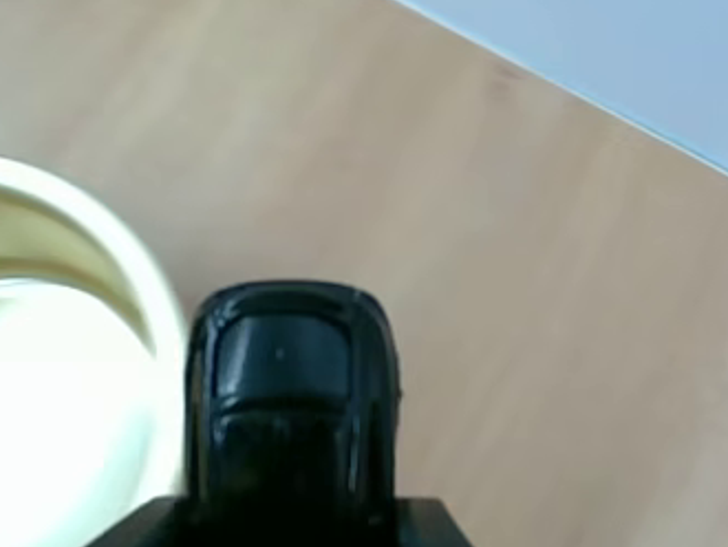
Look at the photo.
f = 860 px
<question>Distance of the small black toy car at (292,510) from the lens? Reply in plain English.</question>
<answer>From the viewpoint of this photo, the small black toy car at (292,510) is 10.9 cm away.</answer>
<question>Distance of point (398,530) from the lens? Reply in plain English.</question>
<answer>From the viewpoint of this photo, point (398,530) is 11.0 cm away.</answer>
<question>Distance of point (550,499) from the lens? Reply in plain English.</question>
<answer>From the viewpoint of this photo, point (550,499) is 31.2 cm away.</answer>
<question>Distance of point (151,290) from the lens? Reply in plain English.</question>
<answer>From the viewpoint of this photo, point (151,290) is 26.1 cm away.</answer>
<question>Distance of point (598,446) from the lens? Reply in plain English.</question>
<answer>From the viewpoint of this photo, point (598,446) is 31.7 cm away.</answer>
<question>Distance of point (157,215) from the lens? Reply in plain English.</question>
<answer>From the viewpoint of this photo, point (157,215) is 34.9 cm away.</answer>
